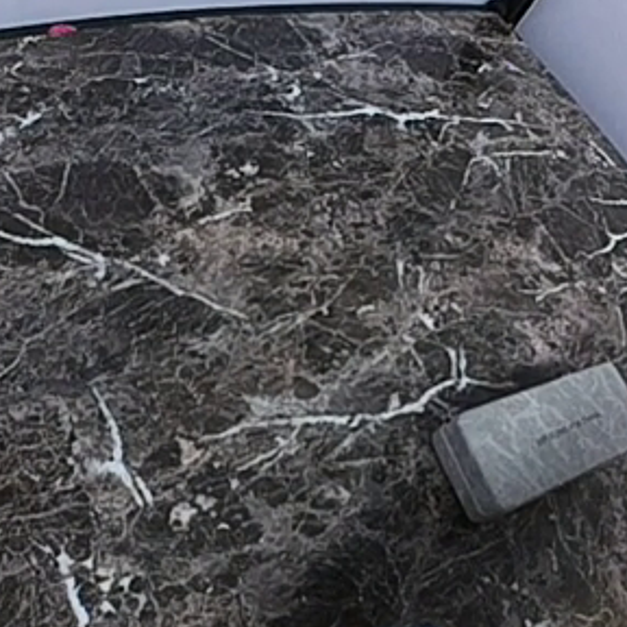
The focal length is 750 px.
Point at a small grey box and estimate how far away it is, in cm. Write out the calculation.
Pixel: (517, 447)
Edges: (518, 392), (563, 482)
Size in the image = √((563 − 518)² + (482 − 392)²) = 101 px
Real size ≈ 6.3 cm
Distance = focal length × real size ÷ size in the image = 750 × 6.3 ÷ 101 = 46.8 cm
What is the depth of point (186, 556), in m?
0.358
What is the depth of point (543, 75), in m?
0.794
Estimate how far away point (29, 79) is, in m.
0.486
